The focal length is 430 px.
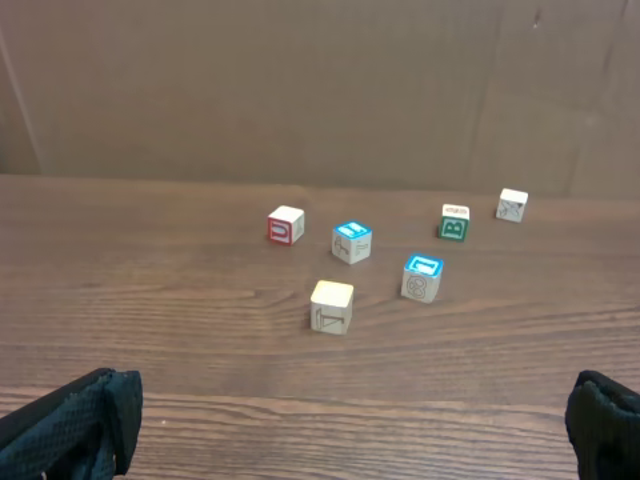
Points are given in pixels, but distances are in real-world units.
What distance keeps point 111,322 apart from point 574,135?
23.46 inches

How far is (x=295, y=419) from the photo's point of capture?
0.931 feet

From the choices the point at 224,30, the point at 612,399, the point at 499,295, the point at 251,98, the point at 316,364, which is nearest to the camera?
the point at 612,399

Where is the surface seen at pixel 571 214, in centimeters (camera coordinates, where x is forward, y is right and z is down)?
(55.7, 33.3, -3.4)

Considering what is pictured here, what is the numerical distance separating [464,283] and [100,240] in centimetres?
38.9

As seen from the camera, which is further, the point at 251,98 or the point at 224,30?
the point at 251,98

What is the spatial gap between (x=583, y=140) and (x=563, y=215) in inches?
4.44

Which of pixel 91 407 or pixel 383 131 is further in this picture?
pixel 383 131

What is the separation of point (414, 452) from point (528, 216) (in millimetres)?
389

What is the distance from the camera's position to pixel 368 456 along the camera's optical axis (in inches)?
10.25

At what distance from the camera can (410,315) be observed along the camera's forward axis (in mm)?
375

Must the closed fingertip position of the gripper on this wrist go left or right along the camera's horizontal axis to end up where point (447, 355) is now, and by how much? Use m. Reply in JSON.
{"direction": "right", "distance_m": 0.097}

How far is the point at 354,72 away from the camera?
0.560m

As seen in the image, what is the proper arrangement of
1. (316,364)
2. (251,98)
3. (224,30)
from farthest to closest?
1. (251,98)
2. (224,30)
3. (316,364)

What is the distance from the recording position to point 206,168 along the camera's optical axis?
655 mm

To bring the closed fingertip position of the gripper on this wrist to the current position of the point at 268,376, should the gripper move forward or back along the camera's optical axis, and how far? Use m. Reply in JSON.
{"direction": "forward", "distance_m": 0.220}

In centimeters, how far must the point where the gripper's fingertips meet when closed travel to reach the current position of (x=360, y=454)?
19.4

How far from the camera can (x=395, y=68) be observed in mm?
552

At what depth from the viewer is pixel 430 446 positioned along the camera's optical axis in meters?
0.267

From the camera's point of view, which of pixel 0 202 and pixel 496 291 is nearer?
pixel 496 291

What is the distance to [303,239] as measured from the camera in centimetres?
49.1

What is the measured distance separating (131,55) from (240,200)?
24.5 cm

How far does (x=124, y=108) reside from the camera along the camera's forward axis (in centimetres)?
62.5

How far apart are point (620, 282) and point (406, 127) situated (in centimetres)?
31.7

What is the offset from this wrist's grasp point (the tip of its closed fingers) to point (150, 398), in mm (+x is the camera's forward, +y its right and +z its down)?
(202, -118, 73)

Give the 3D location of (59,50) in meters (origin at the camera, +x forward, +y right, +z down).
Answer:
(0.596, -0.353, -0.257)

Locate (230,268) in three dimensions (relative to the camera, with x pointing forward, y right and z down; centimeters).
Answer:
(43.7, -8.9, 2.9)
